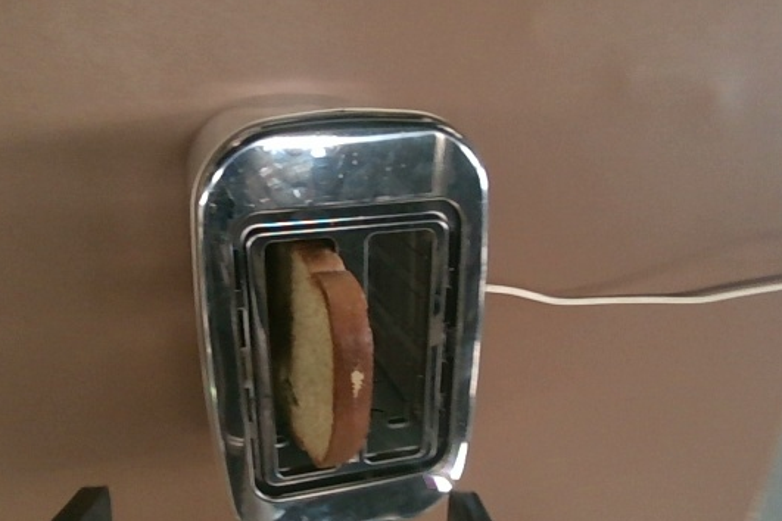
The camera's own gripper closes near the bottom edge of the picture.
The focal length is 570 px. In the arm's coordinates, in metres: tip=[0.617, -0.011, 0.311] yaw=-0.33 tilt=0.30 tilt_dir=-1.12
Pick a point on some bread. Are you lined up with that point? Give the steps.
Bread: pixel (327, 367)
Where the gripper would land: (242, 331)
Gap right in the picture ≈ 0.033 m
Gap up in the picture ≈ -0.004 m
Picture right, in the arm's axes = (cos(yaw), sin(yaw)) = (cos(-0.33), sin(-0.33)) = (0.946, -0.324)
Picture up, in the arm's axes = (-sin(yaw), cos(yaw)) = (0.324, 0.946)
Move = gap right * picture right + gap up * picture up = 0.033 * (0.946, -0.324) + (-0.004) * (0.324, 0.946) = (0.030, -0.014) m
Goal = tip + move = (0.617, -0.011) + (0.030, -0.014) = (0.647, -0.025) m
Distance to move = sqrt(0.030^2 + (-0.014)^2) = 0.033 m
Lined up (within 0.02 m)? 0.033 >= 0.02, so no
